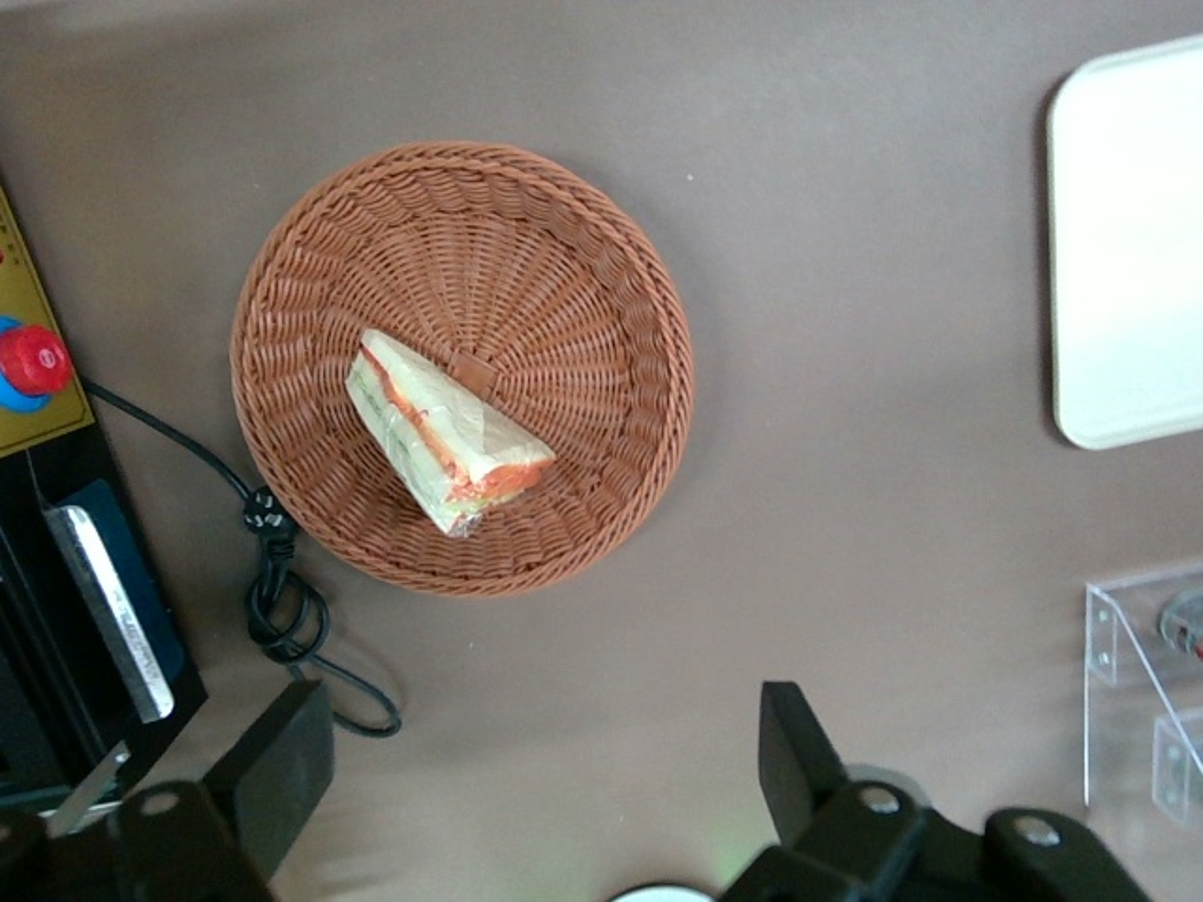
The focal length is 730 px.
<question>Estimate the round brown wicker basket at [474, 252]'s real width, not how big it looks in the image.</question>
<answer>around 291mm</answer>
